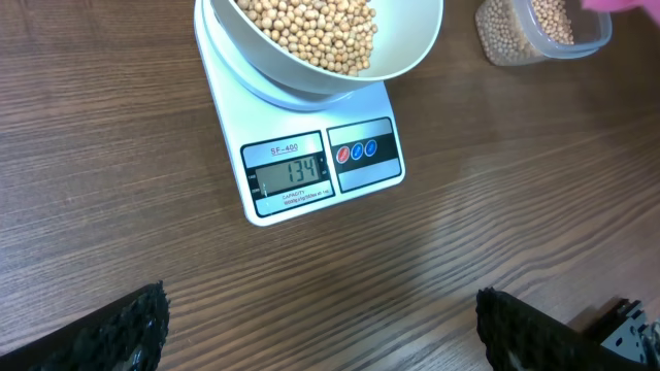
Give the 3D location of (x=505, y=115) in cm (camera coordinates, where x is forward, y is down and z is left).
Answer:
(40.9, -8.6, -21.5)

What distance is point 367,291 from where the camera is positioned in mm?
294

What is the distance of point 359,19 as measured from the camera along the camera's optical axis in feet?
0.887

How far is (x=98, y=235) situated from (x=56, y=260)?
0.026 metres

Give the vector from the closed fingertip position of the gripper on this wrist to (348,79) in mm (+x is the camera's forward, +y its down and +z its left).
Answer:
(100, -96, -11)

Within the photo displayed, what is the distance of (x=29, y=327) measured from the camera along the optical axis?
0.196 meters

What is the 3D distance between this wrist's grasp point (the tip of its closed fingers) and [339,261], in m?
0.195

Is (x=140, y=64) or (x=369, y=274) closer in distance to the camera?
(x=140, y=64)

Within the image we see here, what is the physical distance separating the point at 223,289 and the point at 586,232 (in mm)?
468

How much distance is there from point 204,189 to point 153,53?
0.357 feet

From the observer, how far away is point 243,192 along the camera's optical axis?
0.243 m

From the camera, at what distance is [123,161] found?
0.229 m

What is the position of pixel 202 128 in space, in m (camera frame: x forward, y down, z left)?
(0.254, -0.044, 0.098)

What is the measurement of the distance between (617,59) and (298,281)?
2.129ft

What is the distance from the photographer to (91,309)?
20.9cm

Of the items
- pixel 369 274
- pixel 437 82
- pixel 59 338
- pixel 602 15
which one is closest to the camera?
pixel 59 338

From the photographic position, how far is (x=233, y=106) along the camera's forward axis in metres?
0.244

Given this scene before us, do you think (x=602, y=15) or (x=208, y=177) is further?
(x=602, y=15)

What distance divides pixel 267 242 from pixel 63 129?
157mm

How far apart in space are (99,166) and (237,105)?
10.1 centimetres

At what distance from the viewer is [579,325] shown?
413 mm

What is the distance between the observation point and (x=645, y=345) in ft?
1.365

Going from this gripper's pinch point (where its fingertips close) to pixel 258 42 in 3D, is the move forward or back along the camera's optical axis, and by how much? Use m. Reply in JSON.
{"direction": "forward", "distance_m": 0.088}

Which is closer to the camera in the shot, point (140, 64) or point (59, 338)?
point (59, 338)

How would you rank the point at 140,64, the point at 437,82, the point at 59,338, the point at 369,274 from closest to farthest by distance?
the point at 59,338, the point at 140,64, the point at 369,274, the point at 437,82

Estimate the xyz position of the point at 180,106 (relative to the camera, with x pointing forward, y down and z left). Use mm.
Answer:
(250, -60, 113)

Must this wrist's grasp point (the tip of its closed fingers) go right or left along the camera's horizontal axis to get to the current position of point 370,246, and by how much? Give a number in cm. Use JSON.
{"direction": "right", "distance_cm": 3.6}
